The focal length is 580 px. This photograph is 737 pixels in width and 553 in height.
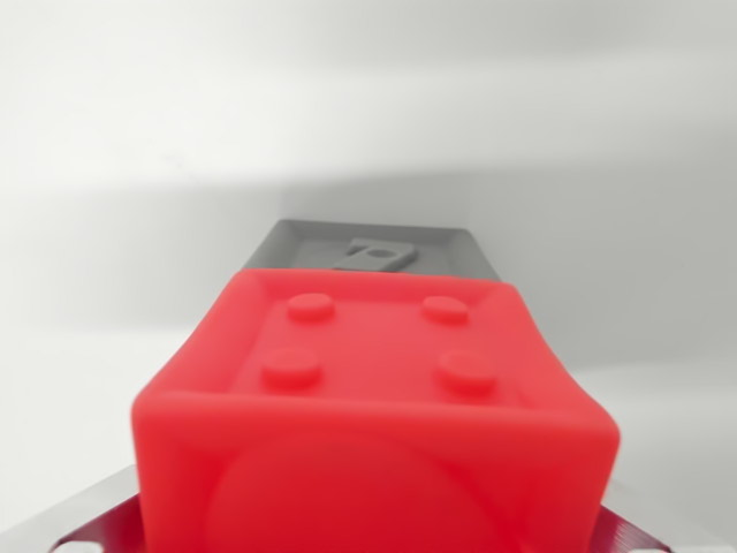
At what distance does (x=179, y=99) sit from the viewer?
6.32 inches

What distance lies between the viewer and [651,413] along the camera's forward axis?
0.183 m

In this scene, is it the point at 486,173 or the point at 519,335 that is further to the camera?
the point at 486,173

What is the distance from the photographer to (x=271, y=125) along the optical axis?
162 millimetres

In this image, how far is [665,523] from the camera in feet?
0.269

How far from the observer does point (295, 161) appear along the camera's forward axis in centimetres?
16.4

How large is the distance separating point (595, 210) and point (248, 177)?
99 millimetres

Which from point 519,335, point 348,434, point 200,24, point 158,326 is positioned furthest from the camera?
point 158,326

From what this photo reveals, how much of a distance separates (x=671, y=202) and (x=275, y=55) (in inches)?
4.59

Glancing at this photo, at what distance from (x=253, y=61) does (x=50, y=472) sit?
5.90 inches

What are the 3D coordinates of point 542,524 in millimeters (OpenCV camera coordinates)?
(20, 30, 72)

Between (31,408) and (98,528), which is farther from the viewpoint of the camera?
(31,408)

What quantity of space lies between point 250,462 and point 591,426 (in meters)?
0.040

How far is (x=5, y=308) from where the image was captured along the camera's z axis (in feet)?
0.589

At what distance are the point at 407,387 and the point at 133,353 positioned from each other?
13.7cm

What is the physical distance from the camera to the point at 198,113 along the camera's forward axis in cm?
16.1

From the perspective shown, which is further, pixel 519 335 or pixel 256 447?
pixel 519 335

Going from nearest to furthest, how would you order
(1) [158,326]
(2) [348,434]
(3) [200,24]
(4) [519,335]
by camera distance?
(2) [348,434] → (4) [519,335] → (3) [200,24] → (1) [158,326]

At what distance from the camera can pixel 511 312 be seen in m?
0.095

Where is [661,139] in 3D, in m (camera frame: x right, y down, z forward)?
(0.077, -0.038, 0.160)

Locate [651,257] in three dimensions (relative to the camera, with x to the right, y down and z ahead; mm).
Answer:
(79, -6, 169)

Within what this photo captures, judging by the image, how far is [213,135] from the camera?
0.163m

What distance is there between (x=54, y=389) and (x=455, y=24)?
6.43 inches
